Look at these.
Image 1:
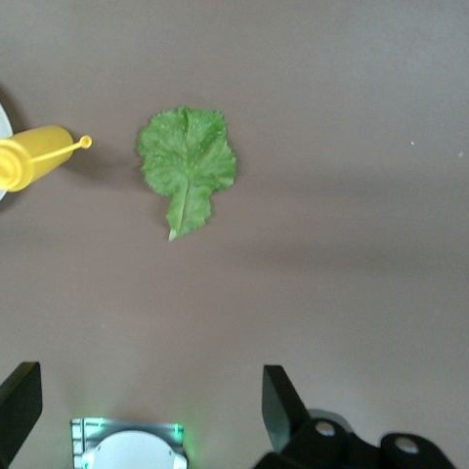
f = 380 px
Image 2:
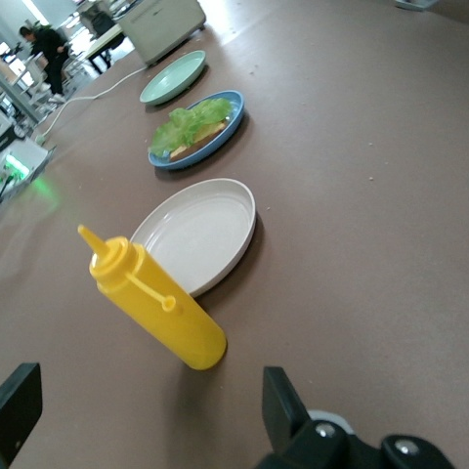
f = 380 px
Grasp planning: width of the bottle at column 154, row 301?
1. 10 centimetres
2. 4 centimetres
2
